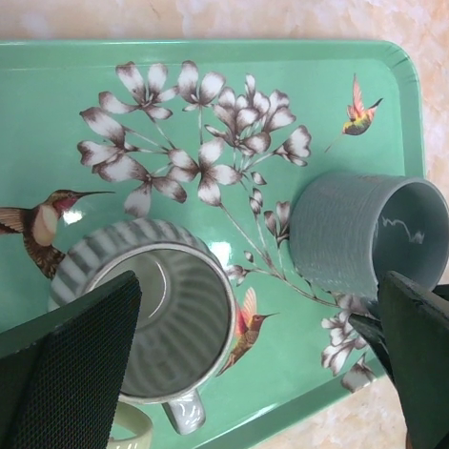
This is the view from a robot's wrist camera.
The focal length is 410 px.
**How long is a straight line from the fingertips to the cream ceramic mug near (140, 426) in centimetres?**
12.5 cm

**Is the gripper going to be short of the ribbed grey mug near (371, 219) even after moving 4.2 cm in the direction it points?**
yes

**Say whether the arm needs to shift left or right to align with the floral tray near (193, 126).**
left

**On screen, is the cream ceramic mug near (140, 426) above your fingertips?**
no

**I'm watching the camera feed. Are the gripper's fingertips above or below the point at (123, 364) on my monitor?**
above

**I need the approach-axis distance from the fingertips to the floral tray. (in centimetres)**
16.0 cm

